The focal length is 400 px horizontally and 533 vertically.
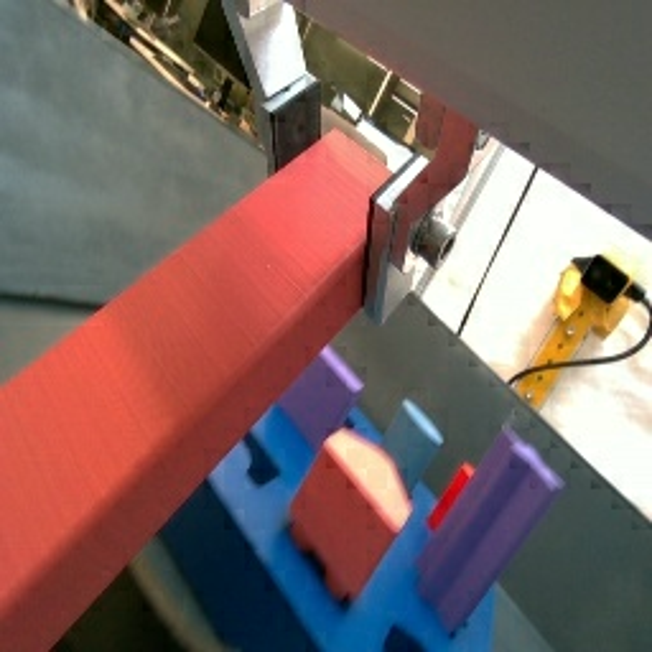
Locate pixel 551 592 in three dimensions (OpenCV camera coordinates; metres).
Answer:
(0.263, 0.226, 0.445)

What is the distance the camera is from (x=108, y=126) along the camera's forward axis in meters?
0.38

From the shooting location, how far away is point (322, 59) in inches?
176.38

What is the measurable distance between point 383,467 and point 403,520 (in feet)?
0.11

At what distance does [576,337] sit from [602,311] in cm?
3.7

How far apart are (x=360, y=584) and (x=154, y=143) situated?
1.280 feet

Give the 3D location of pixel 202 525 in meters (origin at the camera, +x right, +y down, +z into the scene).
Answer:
(-0.066, 0.086, 0.225)

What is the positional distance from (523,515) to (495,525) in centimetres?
1.8

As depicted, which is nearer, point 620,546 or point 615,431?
point 620,546

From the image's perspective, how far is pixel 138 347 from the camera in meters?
0.10

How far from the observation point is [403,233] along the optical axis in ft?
0.36

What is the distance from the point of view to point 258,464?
27.8cm

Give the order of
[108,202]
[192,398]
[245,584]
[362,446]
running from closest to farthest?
1. [192,398]
2. [245,584]
3. [362,446]
4. [108,202]

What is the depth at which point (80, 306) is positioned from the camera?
1.128ft

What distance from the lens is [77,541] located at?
0.267 feet

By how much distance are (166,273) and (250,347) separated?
30 millimetres

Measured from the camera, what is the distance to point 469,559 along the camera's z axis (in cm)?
25.4

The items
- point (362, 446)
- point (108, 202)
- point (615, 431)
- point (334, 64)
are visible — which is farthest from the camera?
point (334, 64)

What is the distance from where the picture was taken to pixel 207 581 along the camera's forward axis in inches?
8.79

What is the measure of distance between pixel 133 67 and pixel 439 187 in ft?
1.40

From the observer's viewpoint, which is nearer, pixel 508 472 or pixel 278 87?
pixel 278 87

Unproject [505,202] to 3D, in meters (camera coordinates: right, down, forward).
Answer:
(0.297, -0.147, 0.629)

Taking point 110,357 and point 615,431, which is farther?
point 615,431
